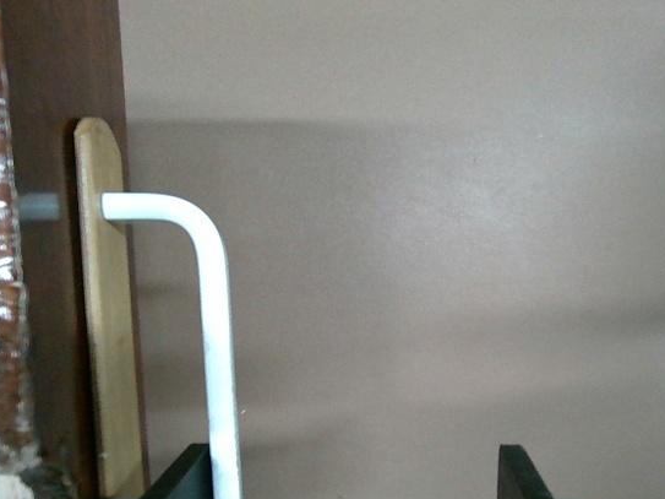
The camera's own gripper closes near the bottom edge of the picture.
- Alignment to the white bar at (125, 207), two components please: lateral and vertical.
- left by 6.5 centimetres, up by 9.1 centimetres
